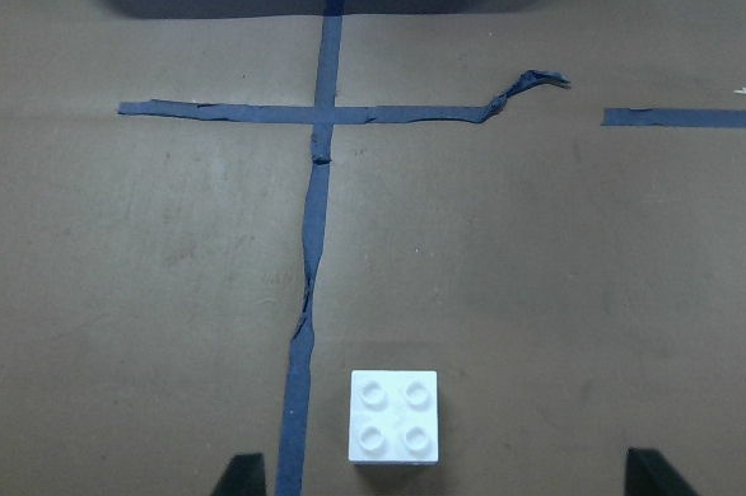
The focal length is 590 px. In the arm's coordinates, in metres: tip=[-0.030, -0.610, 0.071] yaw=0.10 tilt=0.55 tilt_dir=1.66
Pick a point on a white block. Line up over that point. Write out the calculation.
White block: pixel (394, 405)
Going straight down, the gripper lands at: (432, 484)
Gap right in the image ≈ -0.014 m
Gap up in the image ≈ 0.025 m
Image right, in the arm's axes = (cos(yaw), sin(yaw)) = (cos(0.10), sin(0.10)) = (0.995, 0.100)
Image up, in the arm's axes = (-sin(yaw), cos(yaw)) = (-0.100, 0.995)
Move = gap right · image right + gap up · image up = -0.014 · (0.995, 0.100) + 0.025 · (-0.100, 0.995) = (-0.016, 0.023) m
New position = tip + move = (-0.030, -0.610) + (-0.016, 0.023) = (-0.046, -0.587) m
Distance to move = √((-0.016)² + 0.023²) = 0.028 m
Lined up before the move (within 0.02 m)? 0.028 ≥ 0.02, so no
